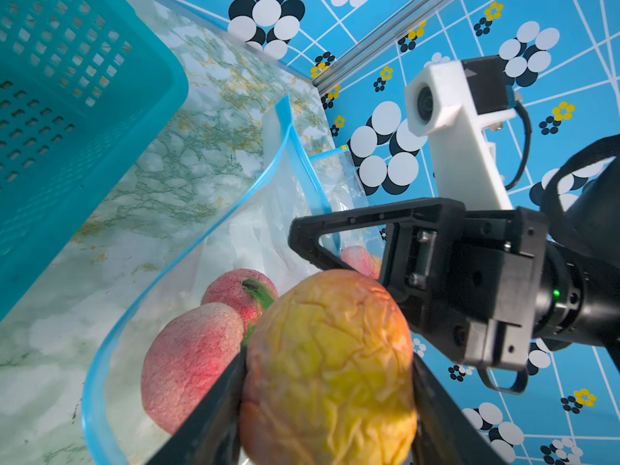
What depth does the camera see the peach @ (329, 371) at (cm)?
7.6
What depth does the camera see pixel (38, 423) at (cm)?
20.1
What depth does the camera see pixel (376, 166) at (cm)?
67.8
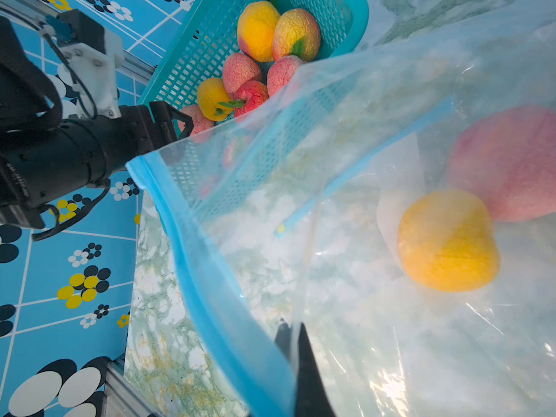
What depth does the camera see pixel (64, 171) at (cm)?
20.6
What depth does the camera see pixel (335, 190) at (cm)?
31.2
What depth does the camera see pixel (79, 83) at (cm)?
23.2
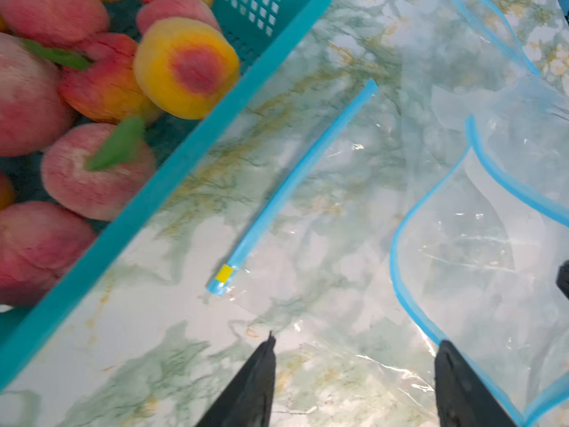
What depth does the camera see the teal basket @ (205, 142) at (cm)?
20.2
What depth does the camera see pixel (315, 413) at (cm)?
28.2
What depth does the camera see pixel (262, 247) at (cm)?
29.7
